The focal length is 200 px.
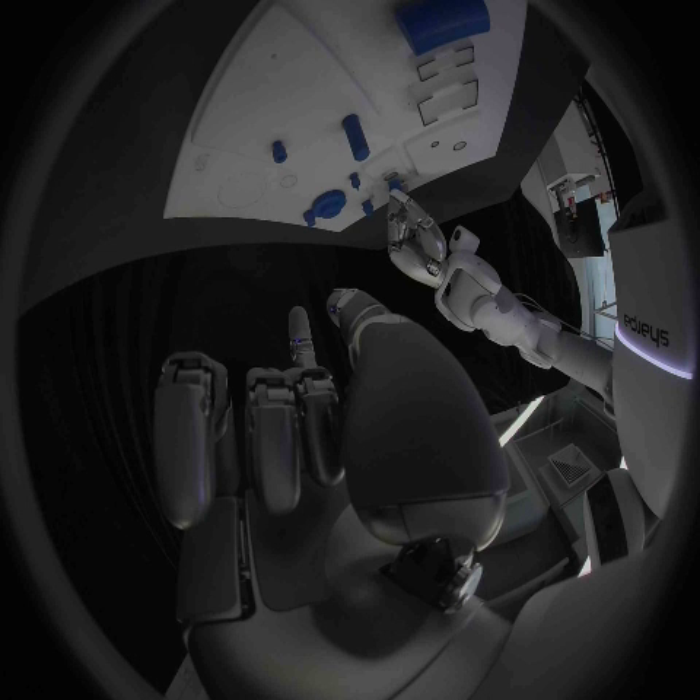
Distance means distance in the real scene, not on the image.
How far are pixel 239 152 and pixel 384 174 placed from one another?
0.249m

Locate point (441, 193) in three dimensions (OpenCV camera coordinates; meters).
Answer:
(0.268, -0.348, 0.440)

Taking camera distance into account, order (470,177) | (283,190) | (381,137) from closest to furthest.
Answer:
(381,137) < (283,190) < (470,177)

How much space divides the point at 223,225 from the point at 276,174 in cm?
13.1

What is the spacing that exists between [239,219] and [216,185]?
0.336ft

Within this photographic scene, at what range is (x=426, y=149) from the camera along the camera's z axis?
237mm

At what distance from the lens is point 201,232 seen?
0.258 m

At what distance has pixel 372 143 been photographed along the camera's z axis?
210 millimetres

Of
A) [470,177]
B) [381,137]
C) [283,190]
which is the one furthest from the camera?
[470,177]

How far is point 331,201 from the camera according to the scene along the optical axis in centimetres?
32.1

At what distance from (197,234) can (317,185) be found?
21.1 centimetres

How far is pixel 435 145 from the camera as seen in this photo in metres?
0.227

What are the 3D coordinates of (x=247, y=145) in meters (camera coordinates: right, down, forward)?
(-0.094, -0.160, 0.137)

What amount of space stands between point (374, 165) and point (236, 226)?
25.3 cm

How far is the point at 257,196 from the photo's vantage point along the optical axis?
0.789ft

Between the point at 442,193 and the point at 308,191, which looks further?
the point at 442,193

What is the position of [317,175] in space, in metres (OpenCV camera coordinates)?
(-0.040, -0.208, 0.247)

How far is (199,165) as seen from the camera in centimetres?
14.1

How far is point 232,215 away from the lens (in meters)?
0.255

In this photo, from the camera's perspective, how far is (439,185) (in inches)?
15.53

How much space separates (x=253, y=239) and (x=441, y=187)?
0.467 m

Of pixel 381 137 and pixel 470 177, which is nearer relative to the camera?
pixel 381 137

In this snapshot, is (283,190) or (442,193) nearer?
(283,190)
